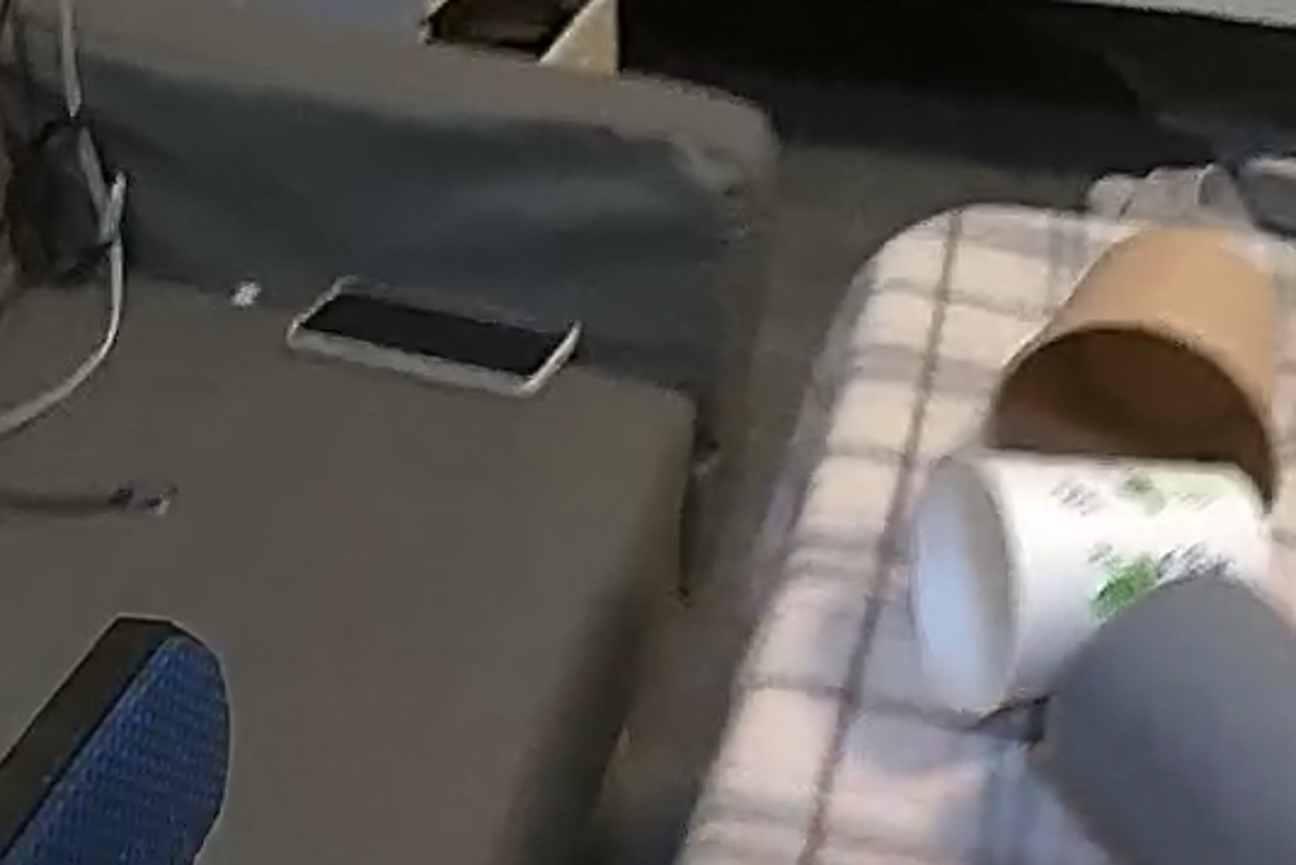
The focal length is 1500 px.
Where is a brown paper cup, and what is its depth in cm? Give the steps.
Pixel: (1159, 354)
Endpoints: (1044, 327), (1275, 371)
Size in the image = √((1275 - 1044)² + (371 - 327)²) = 235 px
Real size ≈ 6.8 cm
Depth = focal length × real size / size in the image = 1500 × 6.8 / 235 = 43.4 cm
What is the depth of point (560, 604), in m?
0.692
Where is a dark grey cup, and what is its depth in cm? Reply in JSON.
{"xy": [1268, 803], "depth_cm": 29.4}
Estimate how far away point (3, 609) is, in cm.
64.2
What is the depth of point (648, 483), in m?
0.793
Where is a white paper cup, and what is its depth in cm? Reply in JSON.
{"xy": [1025, 551], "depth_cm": 35.8}
